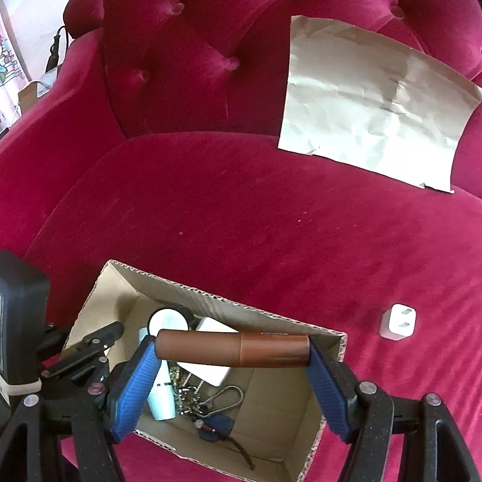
Which one, the white lid or the white plug adapter, is not the rightmost of the two? Answer: the white lid
Suppose the white plug adapter is pushed on its right side, camera view. Does it slide toward the white lid? Answer: yes
Consider two claims. First: the brown cylinder @ [233, 348] is farther from the lens than the white plug adapter. Second: the white plug adapter is farther from the lens than the brown cylinder @ [233, 348]. Which one is wrong, the first claim or the second claim? Answer: the first claim
